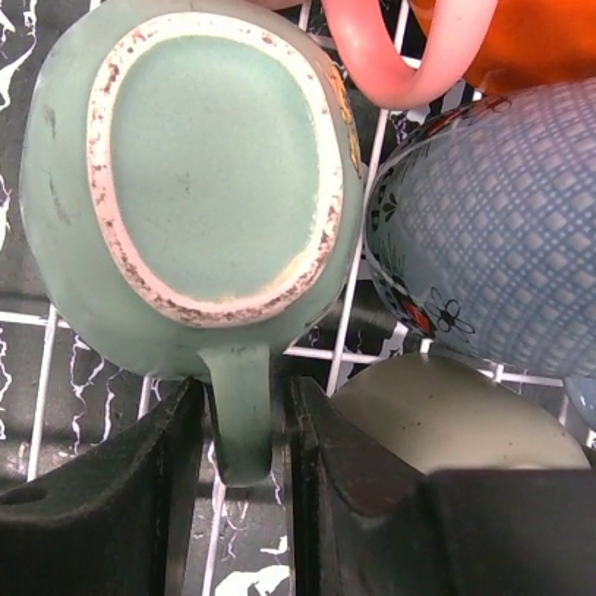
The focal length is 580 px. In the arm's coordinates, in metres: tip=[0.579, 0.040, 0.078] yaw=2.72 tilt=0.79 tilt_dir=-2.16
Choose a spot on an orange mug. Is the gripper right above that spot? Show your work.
Orange mug: at (571, 22)
Spot straight below the gripper: (243, 386)
Gap right in the image ≈ 0.061 m
Gap up in the image ≈ 0.081 m
Image right, in the arm's axes = (cos(yaw), sin(yaw)) = (cos(2.72), sin(2.72)) = (-0.912, 0.409)
Image up, in the arm's axes = (-sin(yaw), cos(yaw)) = (-0.409, -0.912)
Move = gap right * image right + gap up * image up = 0.061 * (-0.912, 0.409) + 0.081 * (-0.409, -0.912) = (-0.089, -0.049) m
Target = tip + move = (0.579, 0.040) + (-0.089, -0.049) = (0.490, -0.009) m
Distance to move = sqrt((-0.089)^2 + (-0.049)^2) = 0.102 m
Lined up (within 0.02 m)? 0.102 >= 0.02, so no
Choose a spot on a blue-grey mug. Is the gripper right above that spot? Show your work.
Blue-grey mug: at (555, 227)
Spot straight below the gripper: (243, 386)
Gap right in the image ≈ 0.043 m
Gap up in the image ≈ 0.038 m
Image right, in the arm's axes = (cos(yaw), sin(yaw)) = (cos(2.72), sin(2.72)) = (-0.912, 0.409)
Image up, in the arm's axes = (-sin(yaw), cos(yaw)) = (-0.409, -0.912)
Move = gap right * image right + gap up * image up = 0.043 * (-0.912, 0.409) + 0.038 * (-0.409, -0.912) = (-0.055, -0.017) m
Target = tip + move = (0.579, 0.040) + (-0.055, -0.017) = (0.524, 0.023) m
Distance to move = sqrt((-0.055)^2 + (-0.017)^2) = 0.058 m
Lined up (within 0.02 m)? 0.058 >= 0.02, so no
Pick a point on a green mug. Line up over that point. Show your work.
Green mug: at (191, 170)
Spot straight below the gripper: (243, 386)
Gap right in the image ≈ -0.015 m
Gap up in the image ≈ 0.048 m
Image right, in the arm's axes = (cos(yaw), sin(yaw)) = (cos(2.72), sin(2.72)) = (-0.912, 0.409)
Image up, in the arm's axes = (-sin(yaw), cos(yaw)) = (-0.409, -0.912)
Move = gap right * image right + gap up * image up = -0.015 * (-0.912, 0.409) + 0.048 * (-0.409, -0.912) = (-0.006, -0.050) m
Target = tip + move = (0.579, 0.040) + (-0.006, -0.050) = (0.573, -0.010) m
Distance to move = sqrt((-0.006)^2 + (-0.050)^2) = 0.050 m
Already lined up (within 0.02 m)? 0.050 >= 0.02, so no
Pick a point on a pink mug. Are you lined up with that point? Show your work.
Pink mug: at (347, 15)
Spot straight below the gripper: (243, 386)
Gap right in the image ≈ 0.023 m
Gap up in the image ≈ 0.089 m
Image right, in the arm's axes = (cos(yaw), sin(yaw)) = (cos(2.72), sin(2.72)) = (-0.912, 0.409)
Image up, in the arm's axes = (-sin(yaw), cos(yaw)) = (-0.409, -0.912)
Move = gap right * image right + gap up * image up = 0.023 * (-0.912, 0.409) + 0.089 * (-0.409, -0.912) = (-0.057, -0.072) m
Target = tip + move = (0.579, 0.040) + (-0.057, -0.072) = (0.522, -0.032) m
Distance to move = sqrt((-0.057)^2 + (-0.072)^2) = 0.092 m
Lined up (within 0.02 m)? 0.092 >= 0.02, so no
